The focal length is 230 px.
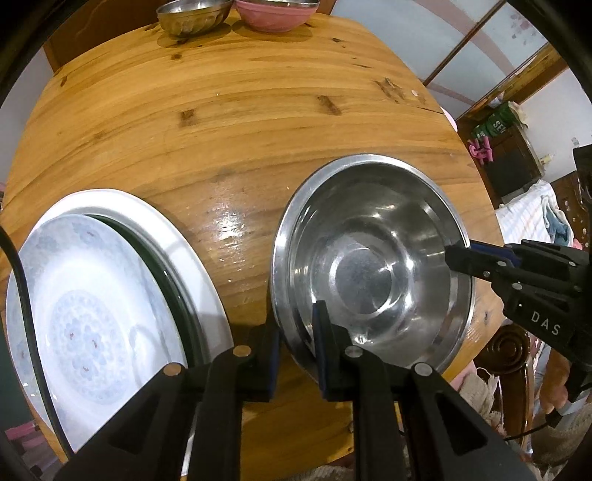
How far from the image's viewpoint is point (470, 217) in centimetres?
21.8

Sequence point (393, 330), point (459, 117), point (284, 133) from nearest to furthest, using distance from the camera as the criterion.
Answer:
point (393, 330) < point (284, 133) < point (459, 117)

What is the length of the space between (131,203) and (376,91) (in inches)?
11.51

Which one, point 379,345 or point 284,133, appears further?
point 284,133

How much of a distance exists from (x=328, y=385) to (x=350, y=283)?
0.329 feet

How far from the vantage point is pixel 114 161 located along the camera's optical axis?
136 mm

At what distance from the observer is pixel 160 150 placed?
5.84 inches

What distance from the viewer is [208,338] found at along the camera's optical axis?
4.57 inches

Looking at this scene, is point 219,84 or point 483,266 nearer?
point 483,266

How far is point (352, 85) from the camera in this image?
216 millimetres

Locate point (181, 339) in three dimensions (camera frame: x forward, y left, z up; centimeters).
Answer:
(10.2, 5.9, -4.6)

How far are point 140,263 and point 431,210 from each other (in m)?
0.194

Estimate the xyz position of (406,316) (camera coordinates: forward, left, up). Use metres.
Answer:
(0.159, -0.087, -0.051)

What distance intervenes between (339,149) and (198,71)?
17.8cm

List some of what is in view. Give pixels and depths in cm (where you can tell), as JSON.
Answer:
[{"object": "small steel bowl", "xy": [192, 15]}, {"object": "large steel basin", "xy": [370, 266], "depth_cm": 16.5}, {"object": "round wooden table", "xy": [229, 122], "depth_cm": 16.7}]

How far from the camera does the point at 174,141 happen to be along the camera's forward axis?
152mm

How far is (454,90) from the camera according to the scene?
942mm

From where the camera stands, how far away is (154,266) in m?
0.110
